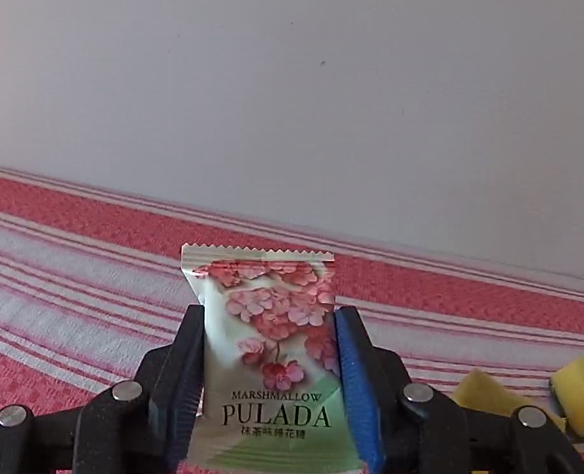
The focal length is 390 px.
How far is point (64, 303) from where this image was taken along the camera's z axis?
210 millimetres

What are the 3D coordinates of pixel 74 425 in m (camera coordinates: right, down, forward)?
(-0.047, 0.042, 0.070)

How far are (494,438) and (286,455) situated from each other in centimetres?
5.4

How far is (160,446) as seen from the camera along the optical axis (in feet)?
0.222

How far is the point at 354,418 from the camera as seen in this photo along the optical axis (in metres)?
0.093

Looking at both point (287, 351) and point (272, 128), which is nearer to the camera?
point (287, 351)

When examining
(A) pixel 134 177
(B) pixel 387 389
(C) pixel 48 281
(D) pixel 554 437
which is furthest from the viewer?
(A) pixel 134 177

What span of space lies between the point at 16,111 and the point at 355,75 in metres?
0.282

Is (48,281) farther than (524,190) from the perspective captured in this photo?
No

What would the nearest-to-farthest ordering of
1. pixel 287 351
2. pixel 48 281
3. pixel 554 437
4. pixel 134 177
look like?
pixel 554 437 → pixel 287 351 → pixel 48 281 → pixel 134 177

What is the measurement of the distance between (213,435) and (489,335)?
0.237 metres

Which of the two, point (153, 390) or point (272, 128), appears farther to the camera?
point (272, 128)

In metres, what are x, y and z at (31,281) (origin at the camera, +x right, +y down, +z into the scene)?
(-0.168, 0.031, 0.215)

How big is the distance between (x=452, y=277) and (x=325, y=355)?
0.794ft

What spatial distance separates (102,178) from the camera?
0.983 ft

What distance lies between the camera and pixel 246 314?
0.113m

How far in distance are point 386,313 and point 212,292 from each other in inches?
6.97

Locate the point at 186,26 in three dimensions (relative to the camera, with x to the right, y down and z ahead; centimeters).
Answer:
(-7.0, -14.2, 23.2)

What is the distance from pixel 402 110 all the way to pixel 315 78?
0.064 metres

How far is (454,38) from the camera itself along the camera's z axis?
0.225 m

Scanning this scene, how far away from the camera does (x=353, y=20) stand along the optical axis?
226 millimetres

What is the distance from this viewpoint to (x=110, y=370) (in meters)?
0.182

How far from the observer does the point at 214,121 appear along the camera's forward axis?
10.60 inches
